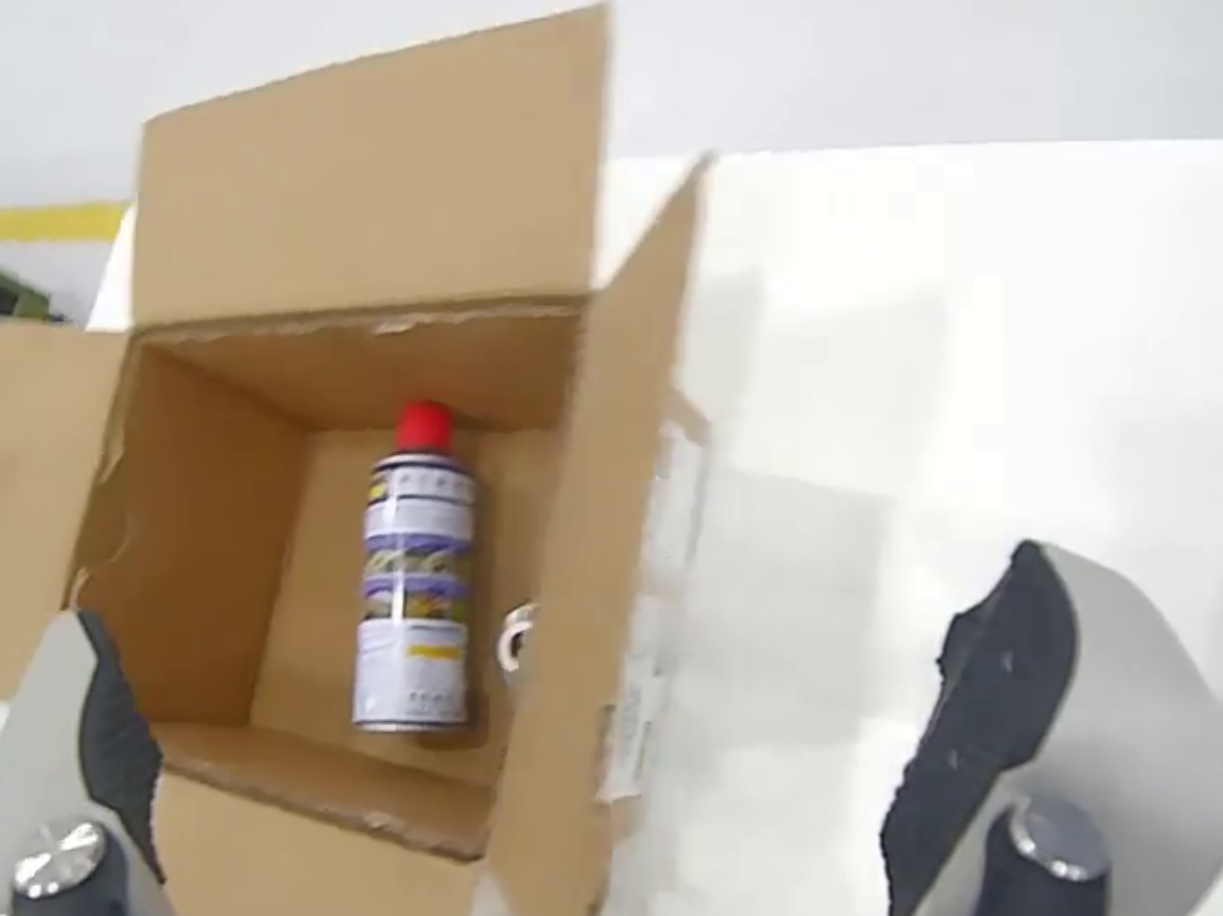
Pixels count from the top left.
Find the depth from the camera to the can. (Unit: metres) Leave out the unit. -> 0.486
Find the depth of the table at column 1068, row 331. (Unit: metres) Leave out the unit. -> 0.424
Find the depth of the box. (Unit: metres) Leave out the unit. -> 0.404
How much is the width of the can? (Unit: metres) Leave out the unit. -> 0.061
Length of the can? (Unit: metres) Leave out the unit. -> 0.197
